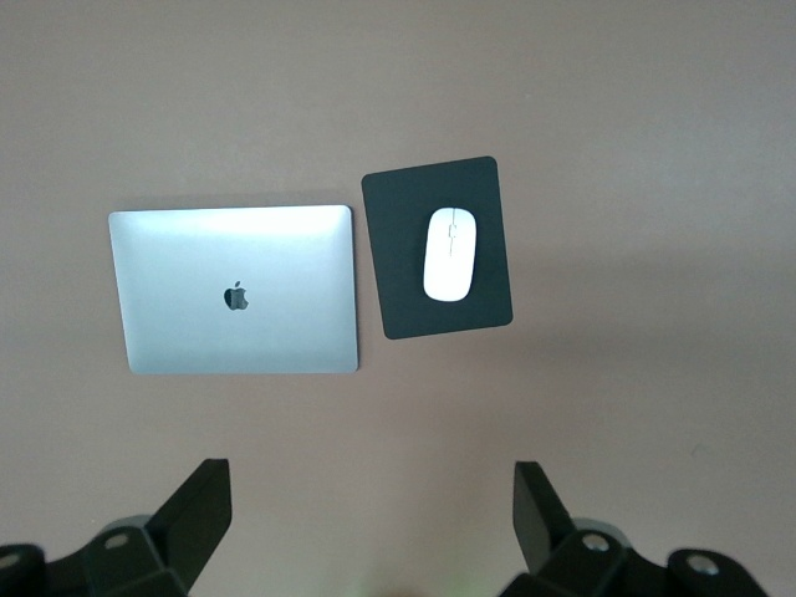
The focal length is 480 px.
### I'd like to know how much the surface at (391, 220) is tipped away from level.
Approx. 0 degrees

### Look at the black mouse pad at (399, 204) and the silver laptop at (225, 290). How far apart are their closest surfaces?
Approx. 1.7 cm

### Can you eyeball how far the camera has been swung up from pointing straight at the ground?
Approx. 11 degrees

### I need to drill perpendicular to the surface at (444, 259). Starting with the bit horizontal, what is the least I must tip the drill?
Approx. 88 degrees

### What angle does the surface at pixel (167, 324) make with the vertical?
Approx. 88 degrees

